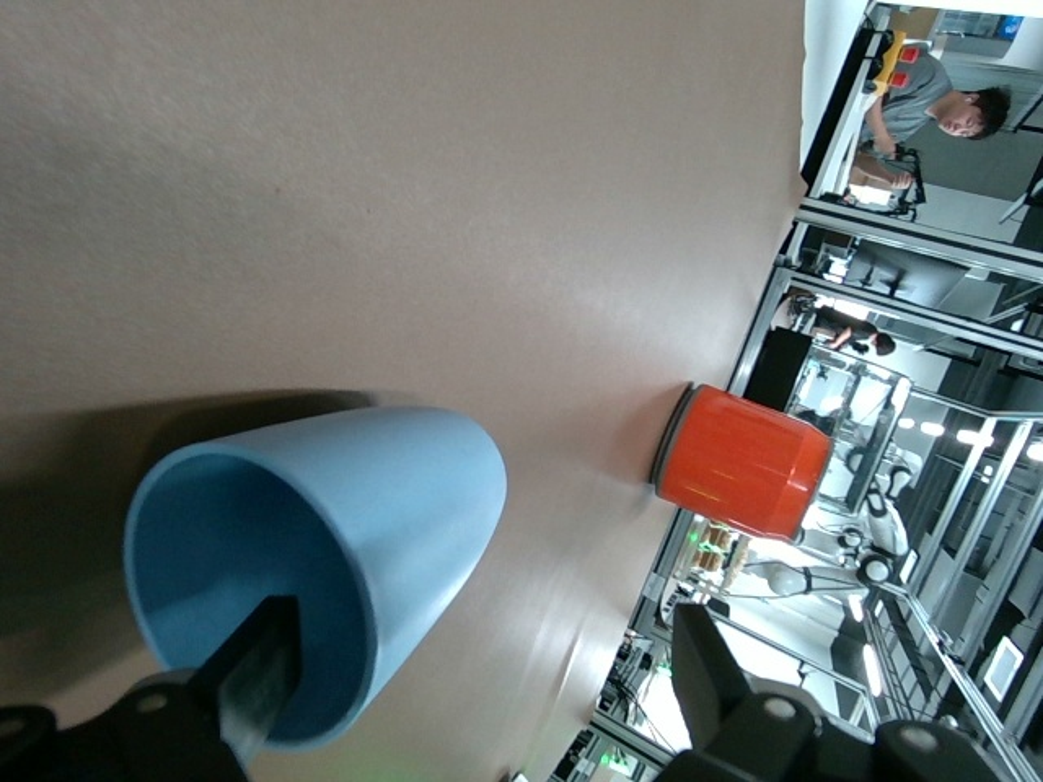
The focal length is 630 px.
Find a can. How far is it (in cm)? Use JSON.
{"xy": [742, 463], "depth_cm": 81.3}
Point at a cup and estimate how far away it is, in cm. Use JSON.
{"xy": [326, 522], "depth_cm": 13.9}
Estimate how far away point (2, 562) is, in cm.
13.7
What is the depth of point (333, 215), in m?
0.187
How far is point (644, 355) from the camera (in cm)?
60.5
